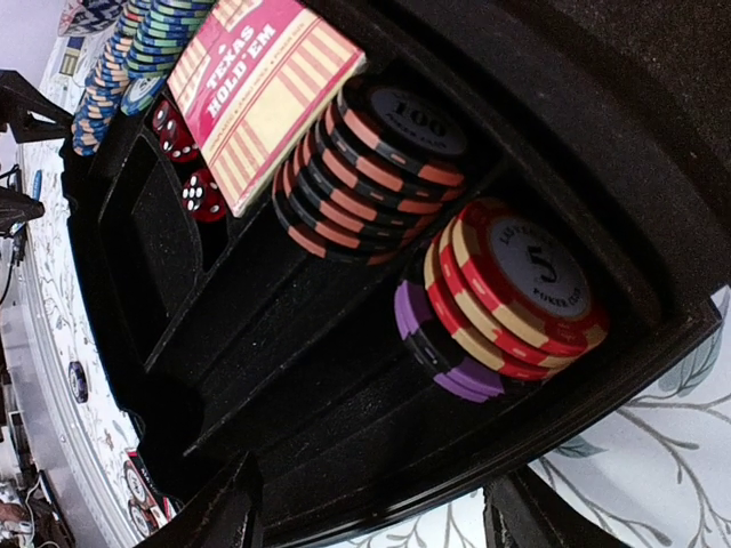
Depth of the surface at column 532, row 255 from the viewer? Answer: Roughly 7.4cm
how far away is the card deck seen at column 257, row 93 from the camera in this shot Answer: Roughly 11.4cm
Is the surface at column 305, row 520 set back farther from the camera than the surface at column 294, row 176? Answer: Yes
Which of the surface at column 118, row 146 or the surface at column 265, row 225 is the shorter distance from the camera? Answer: The surface at column 265, row 225
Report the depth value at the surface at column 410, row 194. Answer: Roughly 7.9cm
